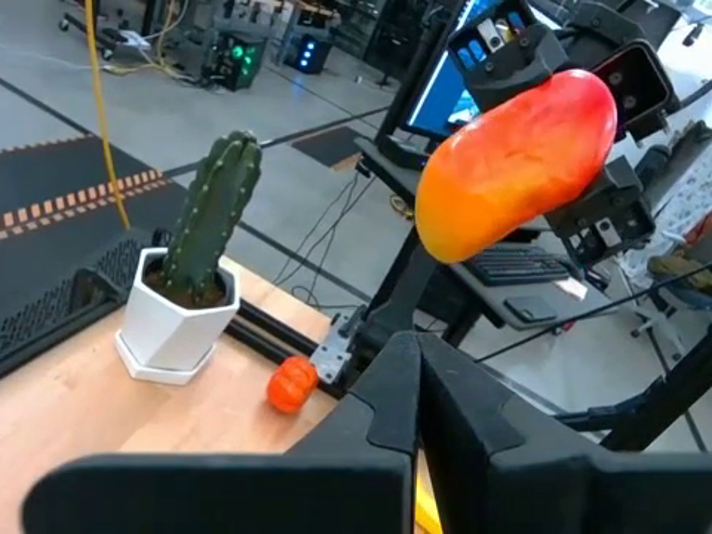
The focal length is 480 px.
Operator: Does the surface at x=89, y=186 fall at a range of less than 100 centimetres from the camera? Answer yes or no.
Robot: No
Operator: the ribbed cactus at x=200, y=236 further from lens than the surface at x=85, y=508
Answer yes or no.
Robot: Yes
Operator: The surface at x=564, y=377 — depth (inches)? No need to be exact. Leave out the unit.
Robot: 111
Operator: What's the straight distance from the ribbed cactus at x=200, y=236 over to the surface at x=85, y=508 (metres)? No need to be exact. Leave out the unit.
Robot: 0.55
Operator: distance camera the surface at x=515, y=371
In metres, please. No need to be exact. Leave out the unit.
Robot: 2.66
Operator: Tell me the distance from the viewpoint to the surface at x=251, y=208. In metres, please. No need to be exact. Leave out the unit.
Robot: 3.00
